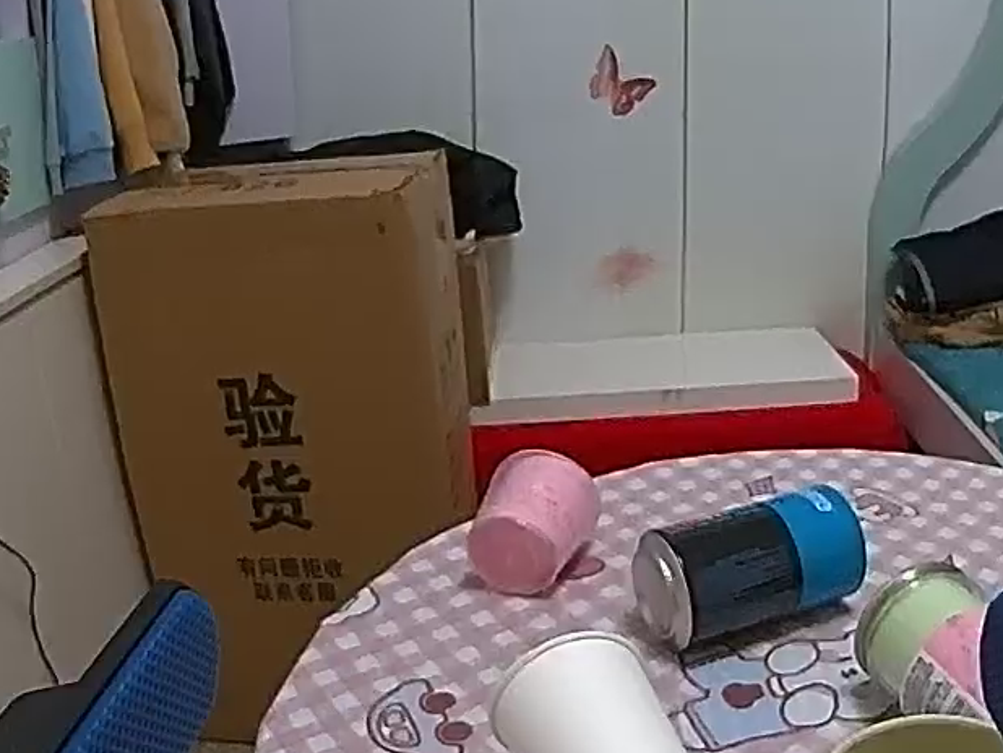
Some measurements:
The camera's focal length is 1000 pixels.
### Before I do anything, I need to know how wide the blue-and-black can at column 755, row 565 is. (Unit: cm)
6 centimeters

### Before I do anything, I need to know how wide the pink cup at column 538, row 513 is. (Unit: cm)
6 centimeters

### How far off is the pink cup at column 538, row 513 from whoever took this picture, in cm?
56 centimeters

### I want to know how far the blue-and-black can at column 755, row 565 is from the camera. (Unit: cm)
49 centimeters

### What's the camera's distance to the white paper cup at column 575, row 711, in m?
0.37 meters

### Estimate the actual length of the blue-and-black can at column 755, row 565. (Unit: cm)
13 centimeters

